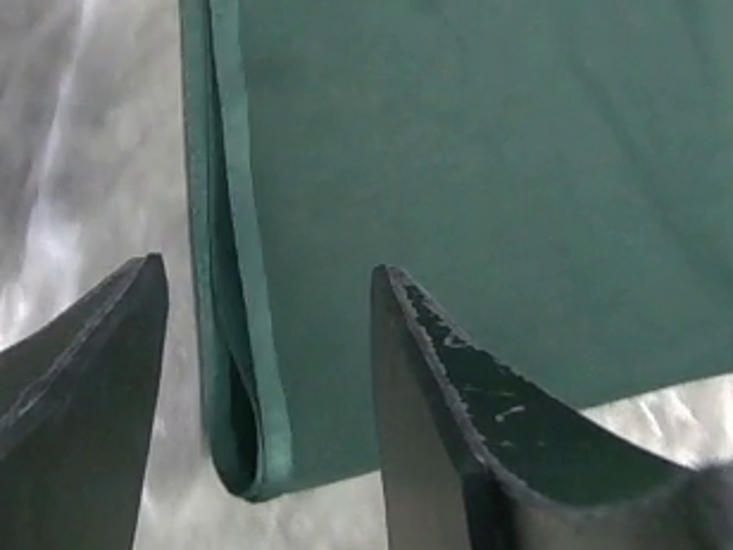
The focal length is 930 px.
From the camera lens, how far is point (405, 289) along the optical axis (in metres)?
0.132

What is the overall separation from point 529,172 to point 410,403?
0.208m

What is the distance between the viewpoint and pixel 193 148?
23.9cm

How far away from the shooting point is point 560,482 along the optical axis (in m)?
0.072

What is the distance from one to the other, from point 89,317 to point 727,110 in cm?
29.1

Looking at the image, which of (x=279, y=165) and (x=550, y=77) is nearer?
(x=279, y=165)

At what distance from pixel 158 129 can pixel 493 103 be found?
4.28 inches

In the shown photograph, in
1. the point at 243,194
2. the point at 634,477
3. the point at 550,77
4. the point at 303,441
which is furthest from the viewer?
the point at 550,77

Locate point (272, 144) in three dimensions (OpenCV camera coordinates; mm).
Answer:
(-26, -36, 251)

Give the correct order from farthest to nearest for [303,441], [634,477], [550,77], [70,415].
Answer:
[550,77], [303,441], [70,415], [634,477]

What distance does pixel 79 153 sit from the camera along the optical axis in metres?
0.225

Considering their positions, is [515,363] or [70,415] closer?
[70,415]

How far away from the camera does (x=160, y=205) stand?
0.239 meters

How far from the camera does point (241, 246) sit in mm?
249

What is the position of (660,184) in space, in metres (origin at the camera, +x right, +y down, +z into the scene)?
(0.103, -0.032, 0.334)

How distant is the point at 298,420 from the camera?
269 mm

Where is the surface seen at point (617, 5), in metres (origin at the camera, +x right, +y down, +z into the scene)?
(0.084, -0.090, 0.311)

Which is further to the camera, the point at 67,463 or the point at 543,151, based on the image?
the point at 543,151

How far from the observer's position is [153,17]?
22.8 cm

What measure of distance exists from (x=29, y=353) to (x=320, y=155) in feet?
0.541

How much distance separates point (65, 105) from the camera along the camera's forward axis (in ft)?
0.723

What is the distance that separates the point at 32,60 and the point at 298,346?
106 millimetres

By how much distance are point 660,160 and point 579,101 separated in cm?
4.5
